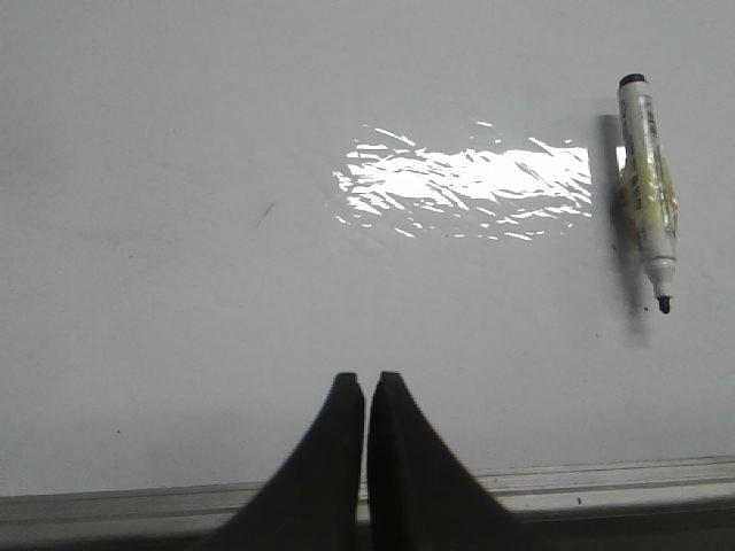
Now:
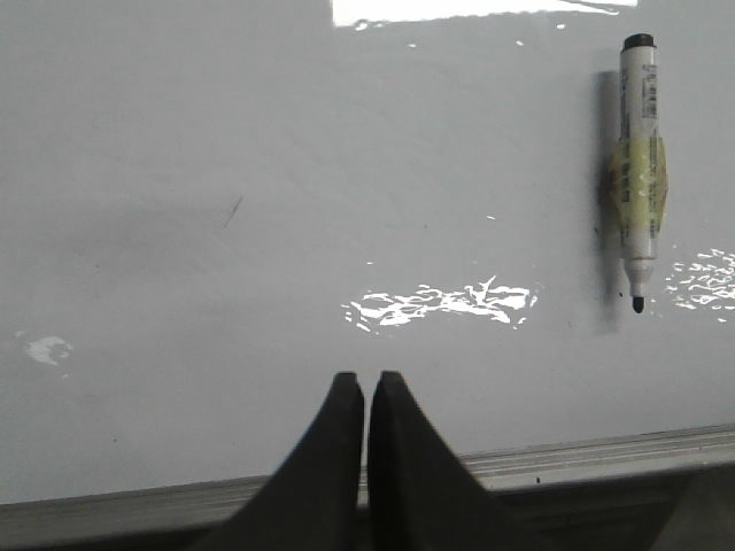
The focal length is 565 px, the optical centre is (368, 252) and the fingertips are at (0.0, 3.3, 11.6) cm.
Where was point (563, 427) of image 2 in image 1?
[601, 444]
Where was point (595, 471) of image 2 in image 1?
[642, 494]
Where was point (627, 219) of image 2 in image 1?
[642, 223]
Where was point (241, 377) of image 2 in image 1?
[257, 371]
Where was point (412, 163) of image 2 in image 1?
[432, 181]
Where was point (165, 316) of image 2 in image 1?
[189, 306]
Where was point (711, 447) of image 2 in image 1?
out of view
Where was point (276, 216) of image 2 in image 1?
[304, 220]
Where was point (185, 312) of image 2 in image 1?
[209, 304]
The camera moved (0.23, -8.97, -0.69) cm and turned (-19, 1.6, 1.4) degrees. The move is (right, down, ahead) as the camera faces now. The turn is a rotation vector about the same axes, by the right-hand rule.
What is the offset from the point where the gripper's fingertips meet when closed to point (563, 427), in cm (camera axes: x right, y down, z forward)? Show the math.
Same point in image 1: (601, 444)
Lens distortion: small
Corrected for the turn = (601, 444) rotated by (19, -1.6, -1.4) degrees = (573, 244)
Shift in y = 244 - 427 = -183 px
Pixels from centre = 244 - 252 = -8 px
Depth = (focal length * move down - pixels from centre * move ahead) / shift = (565 * (-8.97) - (-8) * (-0.69)) / (-183) = (-5068.05 - 5.52) / (-183) = -5073.57 / (-183) = 27.7 cm
Right of the camera = (x - centre x) * depth / focal length = (563 - 368) * 27.7 / 565 = 9.6 cm
Down from the camera = (y - centre y) * depth / focal length = (427 - 252) * 27.7 / 565 = 8.6 cm
Offset = (right, down, depth) - fingertips = (9.6, 8.6, 27.7) - (0.0, 3.3, 11.6) = (9.6, 5.3, 16.1) cm
If I closed now, would that point be between the fingertips? no
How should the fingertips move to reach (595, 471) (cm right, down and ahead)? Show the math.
Same point in image 1: (642, 494)
Lens distortion: small
Corrected for the turn = (642, 494) rotated by (19, -1.6, -1.4) degrees = (606, 286)
Shift in y = 286 - 471 = -185 px
Pixels from centre = 286 - 252 = 34 px
Depth = (focal length * move down - pixels from centre * move ahead) / shift = (565 * (-8.97) - 34 * (-0.69)) / (-185) = (-5068.05 - (-23.46)) / (-185) = -5044.59 / (-185) = 27.3 cm
Right of the camera ≈ 10.8 cm
Down from the camera ≈ 10.4 cm
Offset = (right, down, depth) - fingertips = (10.8, 10.4, 27.3) - (0.0, 3.3, 11.6) = (10.8, 7.1, 15.7) cm
If I closed now, would that point be between the fingertips? no
